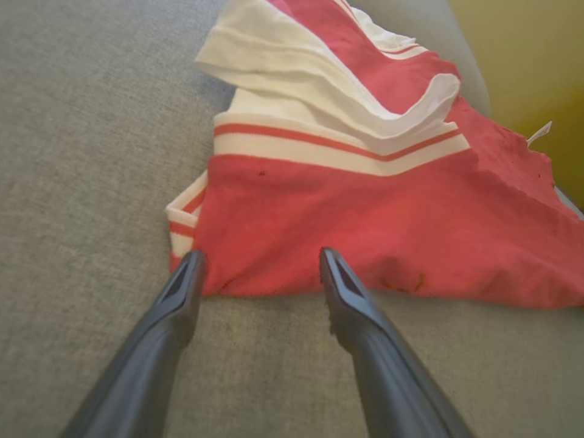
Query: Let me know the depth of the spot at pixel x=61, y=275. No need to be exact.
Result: Looks like 8 centimeters.
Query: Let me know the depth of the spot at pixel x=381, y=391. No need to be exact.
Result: Looks like 6 centimeters.
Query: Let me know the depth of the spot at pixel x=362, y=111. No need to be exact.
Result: Looks like 14 centimeters.
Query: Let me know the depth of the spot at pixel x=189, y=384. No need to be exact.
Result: Looks like 8 centimeters.
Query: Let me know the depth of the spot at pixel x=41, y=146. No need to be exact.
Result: Looks like 9 centimeters.
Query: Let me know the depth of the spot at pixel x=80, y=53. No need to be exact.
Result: Looks like 11 centimeters.
